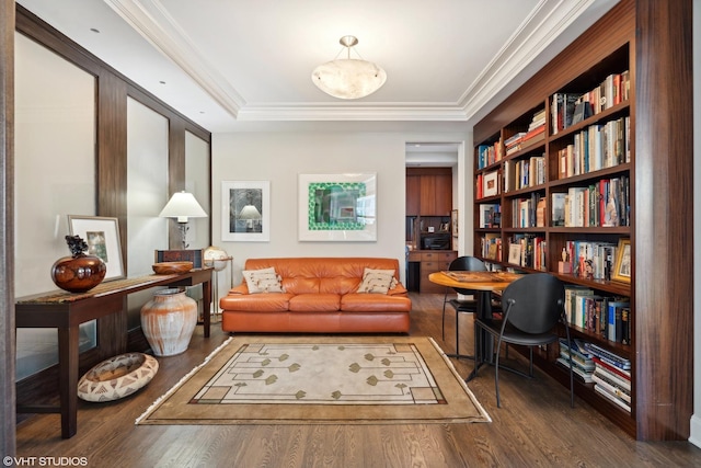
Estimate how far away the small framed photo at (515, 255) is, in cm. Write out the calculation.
Edges: (515, 243), (514, 264)
Physical span ≈ 22.6 cm
Apparent span = √((515 - 514)² + (264 - 243)²) = 21 px
Focal length ≈ 320 px
Distance = focal length × physical span / apparent span = 320 × 22.6 / 21 = 344.4 cm
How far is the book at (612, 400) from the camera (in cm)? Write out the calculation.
Edges: (593, 385), (631, 411)
Physical span ≈ 29.4 cm
Apparent span = √((631 - 593)² + (411 - 385)²) = 46 px
Distance = focal length × physical span / apparent span = 320 × 29.4 / 46 = 204.5 cm
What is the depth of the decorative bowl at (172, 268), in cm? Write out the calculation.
Edges: (152, 269), (192, 266)
Physical span ≈ 38.0 cm
Apparent span = √((192 - 152)² + (269 - 266)²) = 40 px
Distance = focal length × physical span / apparent span = 320 × 38.0 / 40 = 304.0 cm
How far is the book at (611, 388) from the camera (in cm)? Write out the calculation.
Edges: (592, 375), (630, 401)
Physical span ≈ 30.1 cm
Apparent span = √((630 - 592)² + (401 - 375)²) = 46 px
Distance = focal length × physical span / apparent span = 320 × 30.1 / 46 = 209.4 cm
